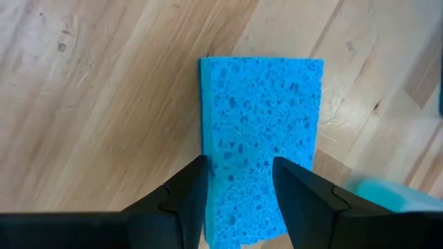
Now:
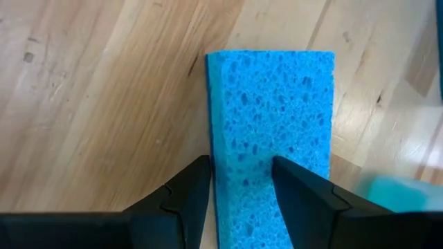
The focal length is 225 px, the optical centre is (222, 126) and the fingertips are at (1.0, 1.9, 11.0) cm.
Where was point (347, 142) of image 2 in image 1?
[340, 144]
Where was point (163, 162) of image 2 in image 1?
[170, 146]
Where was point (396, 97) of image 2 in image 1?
[394, 105]
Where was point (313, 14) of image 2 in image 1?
[320, 23]
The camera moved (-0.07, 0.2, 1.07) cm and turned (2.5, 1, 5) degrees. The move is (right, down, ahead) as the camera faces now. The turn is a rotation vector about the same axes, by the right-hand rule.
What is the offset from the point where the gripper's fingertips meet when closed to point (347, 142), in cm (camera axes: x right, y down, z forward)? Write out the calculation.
In image 1: (340, 144)
Lens distortion: small
Corrected for the turn = (340, 144) rotated by (-2.5, -1, -5) degrees = (337, 144)
Shift in x = 337 - 347 = -10 px
Pixels from centre = 337 - 222 = 115 px
Depth = (focal length * move right - pixels from centre * move ahead) / shift = (225 * (-0.07) - 115 * 1.07) / (-10) = (-15.75 - 123.05) / (-10) = -138.8 / (-10) = 13.9 cm
Right of the camera = (x - centre x) * depth / focal length = (347 - 222) * 13.9 / 225 = 7.7 cm
Down from the camera = (y - centre y) * depth / focal length = (142 - 126) * 13.9 / 225 = 1.0 cm
Offset = (right, down, depth) - fingertips = (7.7, 1.0, 13.9) - (1.0, 1.9, 11.0) = (6.7, -0.9, 2.9) cm
Would closing now pinch that exact spot? no
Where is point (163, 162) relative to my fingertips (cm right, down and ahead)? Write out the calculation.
In image 1: (170, 146)
Lens distortion: small
Corrected for the turn = (170, 146) rotated by (-2.5, -1, -5) degrees = (168, 161)
Shift in x = 168 - 163 = 5 px, too small to triangulate
Depth by eye: about 9.6 cm
Right of the camera = (x - centre x) * depth / focal length = (163 - 222) * 9.6 / 225 = -2.5 cm
Down from the camera = (y - centre y) * depth / focal length = (162 - 126) * 9.6 / 225 = 1.5 cm
Offset = (right, down, depth) - fingertips = (-2.5, 1.5, 9.6) - (1.0, 1.9, 11.0) = (-3.5, -0.4, -1.4) cm
Would closing now pinch that exact spot? maybe
